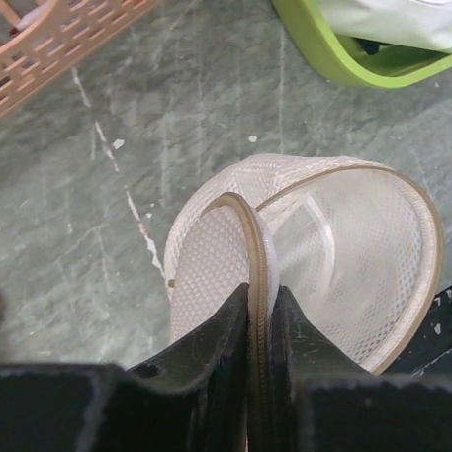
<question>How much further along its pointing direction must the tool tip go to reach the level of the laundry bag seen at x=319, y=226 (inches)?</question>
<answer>2.4 in.</answer>
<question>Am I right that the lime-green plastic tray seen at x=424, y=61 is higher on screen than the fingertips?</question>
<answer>Yes.</answer>
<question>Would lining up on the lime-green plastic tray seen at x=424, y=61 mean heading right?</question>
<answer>Yes.</answer>
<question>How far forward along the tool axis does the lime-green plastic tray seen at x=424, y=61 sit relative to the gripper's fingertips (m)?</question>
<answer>0.291 m.</answer>
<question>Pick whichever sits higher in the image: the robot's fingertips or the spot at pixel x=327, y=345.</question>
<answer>The robot's fingertips.</answer>
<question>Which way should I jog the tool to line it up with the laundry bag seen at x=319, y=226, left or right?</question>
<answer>Right.</answer>
